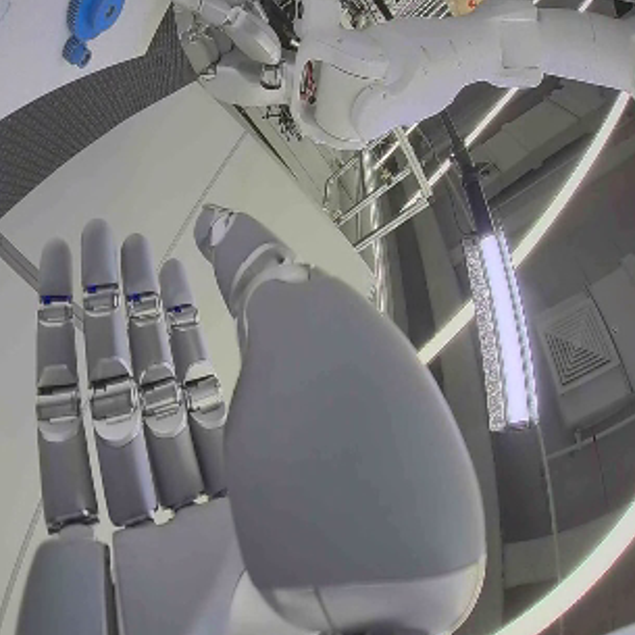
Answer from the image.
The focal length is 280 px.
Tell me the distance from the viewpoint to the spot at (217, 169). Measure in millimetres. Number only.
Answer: 1287
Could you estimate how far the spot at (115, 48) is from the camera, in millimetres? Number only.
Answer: 211
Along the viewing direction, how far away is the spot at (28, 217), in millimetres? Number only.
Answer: 560
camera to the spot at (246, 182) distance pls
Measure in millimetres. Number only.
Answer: 1376
